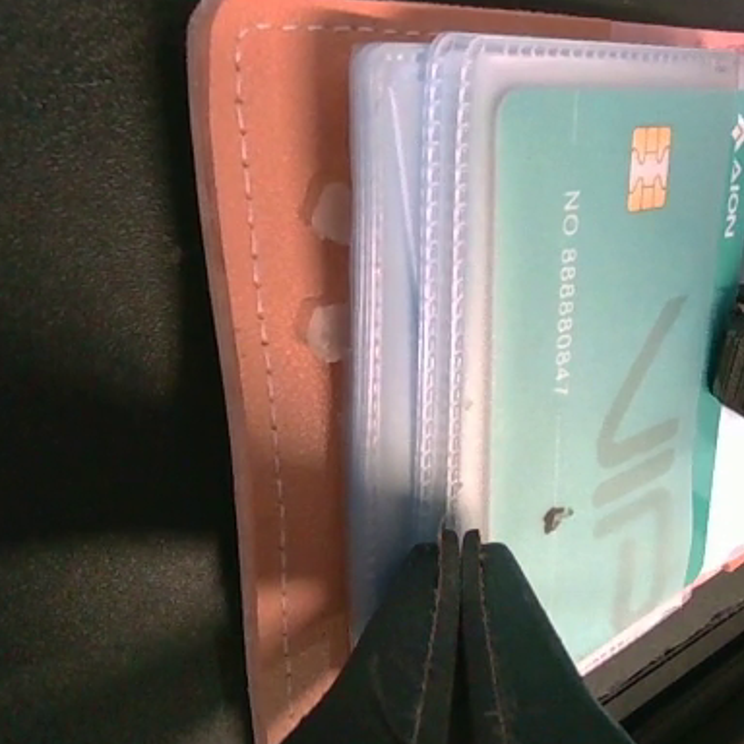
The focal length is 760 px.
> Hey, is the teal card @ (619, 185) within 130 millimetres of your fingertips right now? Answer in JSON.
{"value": true}
